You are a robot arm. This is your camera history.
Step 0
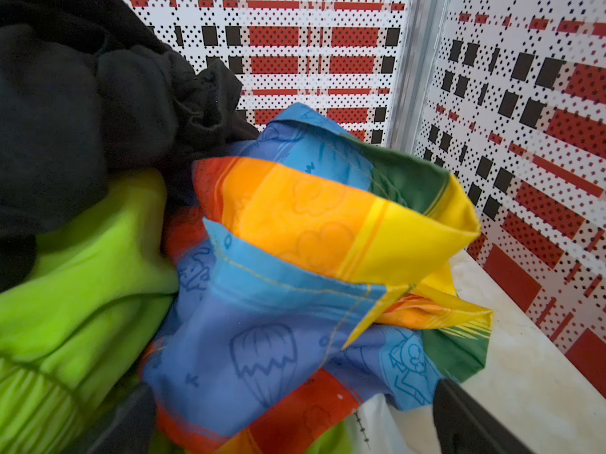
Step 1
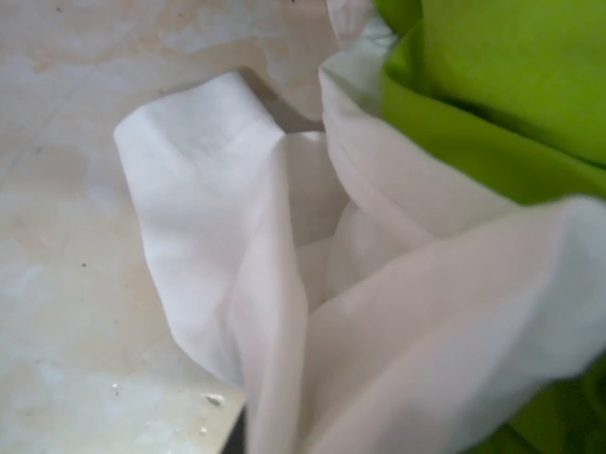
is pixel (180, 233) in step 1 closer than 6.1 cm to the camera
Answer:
no
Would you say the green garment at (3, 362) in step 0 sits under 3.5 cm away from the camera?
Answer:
no
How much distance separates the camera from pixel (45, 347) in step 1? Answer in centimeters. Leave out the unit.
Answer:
11.2
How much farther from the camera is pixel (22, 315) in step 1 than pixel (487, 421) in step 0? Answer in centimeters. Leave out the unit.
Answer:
3.8
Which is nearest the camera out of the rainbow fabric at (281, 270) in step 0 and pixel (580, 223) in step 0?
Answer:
rainbow fabric at (281, 270) in step 0
